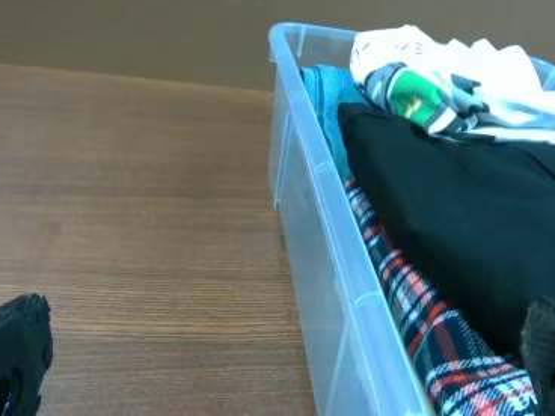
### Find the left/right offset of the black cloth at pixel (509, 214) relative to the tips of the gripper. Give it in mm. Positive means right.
108

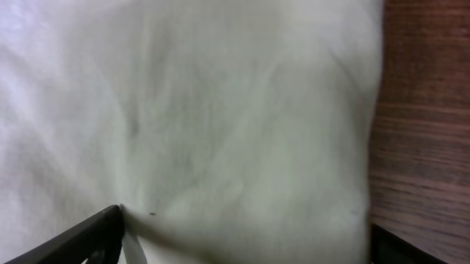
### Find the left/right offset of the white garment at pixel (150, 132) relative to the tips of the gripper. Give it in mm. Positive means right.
-34

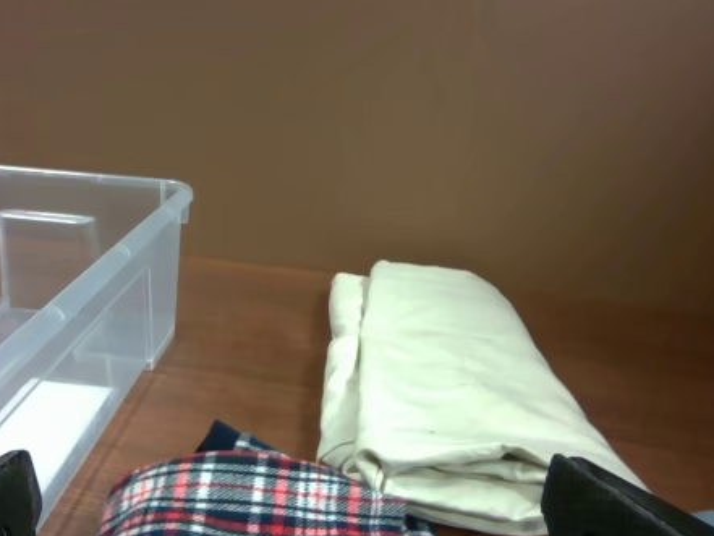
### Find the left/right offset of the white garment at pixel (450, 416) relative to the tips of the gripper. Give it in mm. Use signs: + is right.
90

